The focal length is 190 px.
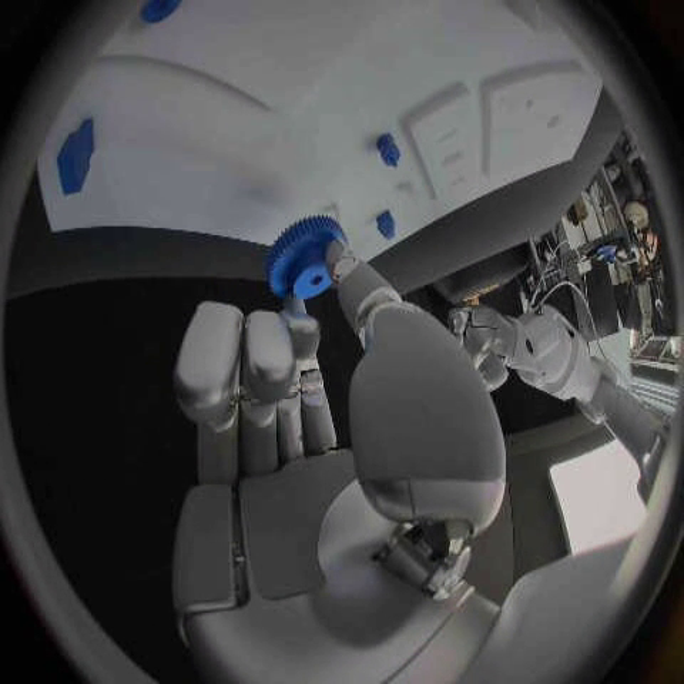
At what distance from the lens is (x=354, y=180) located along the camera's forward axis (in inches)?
5.62

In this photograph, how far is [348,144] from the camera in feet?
0.355

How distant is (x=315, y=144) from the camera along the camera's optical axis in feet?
0.336

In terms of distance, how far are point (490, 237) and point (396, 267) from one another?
0.796 feet

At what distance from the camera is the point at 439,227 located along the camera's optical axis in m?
0.265

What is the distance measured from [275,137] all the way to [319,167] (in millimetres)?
42

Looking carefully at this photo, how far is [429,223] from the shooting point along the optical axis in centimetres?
23.6

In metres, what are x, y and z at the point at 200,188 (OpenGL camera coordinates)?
(-0.096, 0.086, -0.097)

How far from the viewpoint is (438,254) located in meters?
0.385

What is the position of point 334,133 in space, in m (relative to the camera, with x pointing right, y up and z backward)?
(-0.002, 0.110, -0.097)

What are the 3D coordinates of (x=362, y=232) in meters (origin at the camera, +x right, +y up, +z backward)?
(0.033, 0.112, -0.230)

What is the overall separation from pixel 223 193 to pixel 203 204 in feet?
0.060

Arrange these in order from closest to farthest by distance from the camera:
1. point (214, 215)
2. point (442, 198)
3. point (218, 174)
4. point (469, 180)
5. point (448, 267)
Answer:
1. point (218, 174)
2. point (214, 215)
3. point (469, 180)
4. point (442, 198)
5. point (448, 267)

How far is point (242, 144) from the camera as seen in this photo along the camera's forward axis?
0.277 ft

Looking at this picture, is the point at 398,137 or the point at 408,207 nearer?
the point at 398,137

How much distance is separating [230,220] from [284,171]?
0.060m

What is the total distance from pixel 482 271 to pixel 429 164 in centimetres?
126.7

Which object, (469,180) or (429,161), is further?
(469,180)

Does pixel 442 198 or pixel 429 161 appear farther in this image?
pixel 442 198

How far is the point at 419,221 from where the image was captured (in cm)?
23.1

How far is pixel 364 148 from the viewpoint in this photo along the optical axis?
4.48 inches

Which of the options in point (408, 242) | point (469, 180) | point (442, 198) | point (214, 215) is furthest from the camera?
point (408, 242)

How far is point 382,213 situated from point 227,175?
6.43 inches
